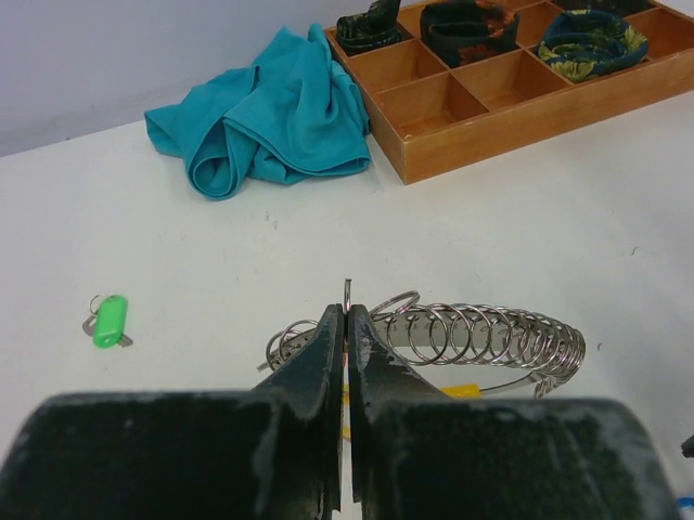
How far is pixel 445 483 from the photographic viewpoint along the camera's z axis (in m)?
0.029

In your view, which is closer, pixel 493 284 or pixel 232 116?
pixel 493 284

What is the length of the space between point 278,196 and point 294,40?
8.19 inches

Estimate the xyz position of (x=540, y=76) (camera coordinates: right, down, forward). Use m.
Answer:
(0.186, -0.182, 0.417)

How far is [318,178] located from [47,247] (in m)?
0.274

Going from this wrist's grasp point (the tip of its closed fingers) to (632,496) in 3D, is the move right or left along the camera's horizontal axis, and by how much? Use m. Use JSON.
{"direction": "right", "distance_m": 0.022}

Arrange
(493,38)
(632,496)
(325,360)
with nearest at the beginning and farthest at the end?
(632,496) < (325,360) < (493,38)

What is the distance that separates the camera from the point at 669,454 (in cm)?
23.6

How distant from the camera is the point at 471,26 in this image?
448 mm

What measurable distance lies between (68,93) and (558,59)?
0.549 meters

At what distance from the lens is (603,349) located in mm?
277

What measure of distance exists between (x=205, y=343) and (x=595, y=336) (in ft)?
0.915

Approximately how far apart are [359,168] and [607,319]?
0.808 ft

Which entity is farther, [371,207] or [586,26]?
[586,26]

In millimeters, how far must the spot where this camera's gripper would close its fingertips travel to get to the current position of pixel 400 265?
197

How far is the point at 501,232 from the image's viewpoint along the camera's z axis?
0.350 metres

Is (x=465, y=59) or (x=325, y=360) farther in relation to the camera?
(x=465, y=59)

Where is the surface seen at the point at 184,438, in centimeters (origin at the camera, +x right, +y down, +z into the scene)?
(-1.3, 1.3, 3.1)

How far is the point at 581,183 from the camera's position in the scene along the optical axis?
37.2 cm

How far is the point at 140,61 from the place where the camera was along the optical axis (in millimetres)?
500

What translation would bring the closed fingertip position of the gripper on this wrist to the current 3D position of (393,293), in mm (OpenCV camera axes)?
(33, 7, 177)

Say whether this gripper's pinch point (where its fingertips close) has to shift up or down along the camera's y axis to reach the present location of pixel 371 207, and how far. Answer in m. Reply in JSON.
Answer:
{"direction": "up", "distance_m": 0.066}

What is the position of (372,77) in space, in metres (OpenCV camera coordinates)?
(0.022, -0.209, 0.484)

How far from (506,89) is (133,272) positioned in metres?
0.421

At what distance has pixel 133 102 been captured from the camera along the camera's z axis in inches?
20.96

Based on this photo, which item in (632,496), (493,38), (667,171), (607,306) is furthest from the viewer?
(493,38)

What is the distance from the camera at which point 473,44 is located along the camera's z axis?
1.383ft
